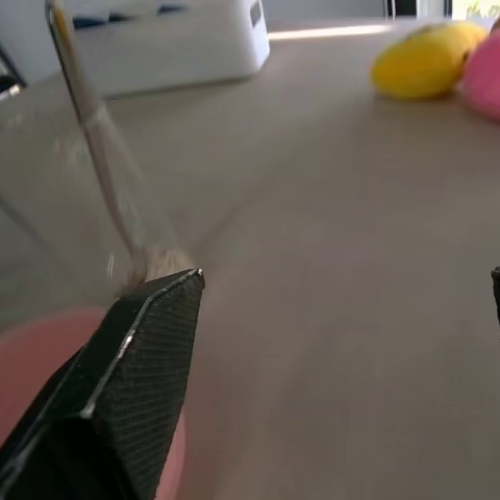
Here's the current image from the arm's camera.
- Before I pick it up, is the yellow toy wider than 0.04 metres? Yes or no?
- yes
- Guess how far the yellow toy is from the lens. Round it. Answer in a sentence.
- The image puts the yellow toy at a depth of 0.32 metres.
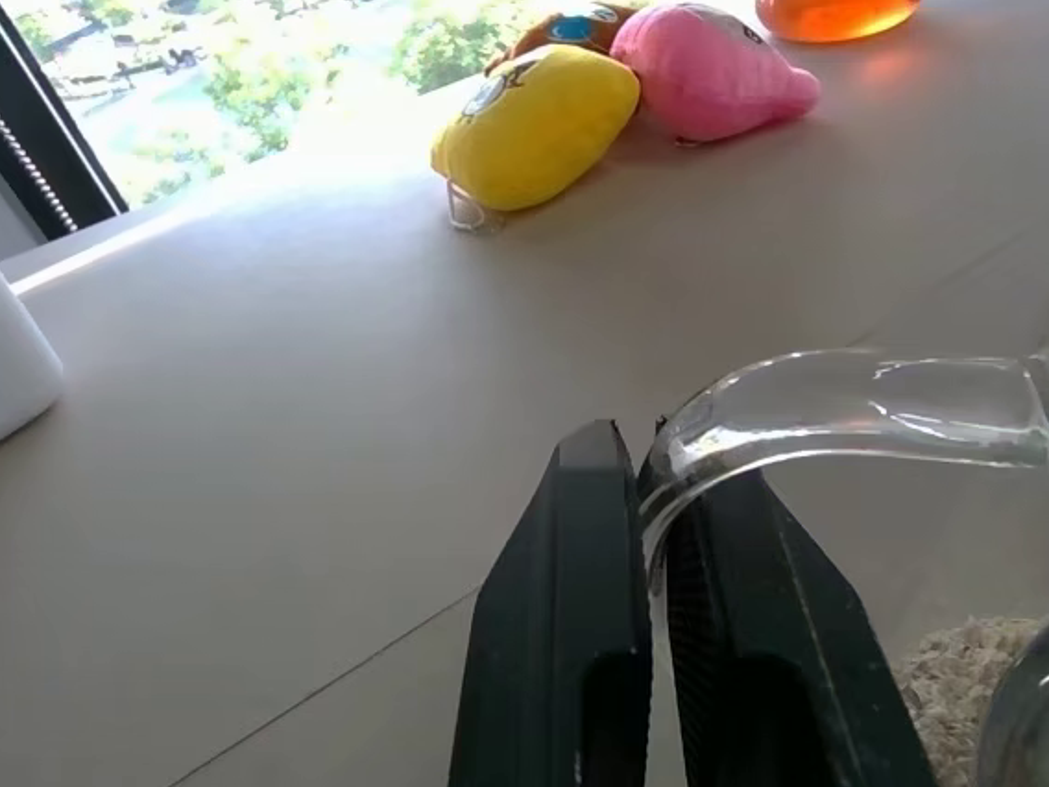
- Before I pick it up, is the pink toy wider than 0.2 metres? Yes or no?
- no
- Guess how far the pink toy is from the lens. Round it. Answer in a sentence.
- The image puts the pink toy at a depth of 0.34 metres.
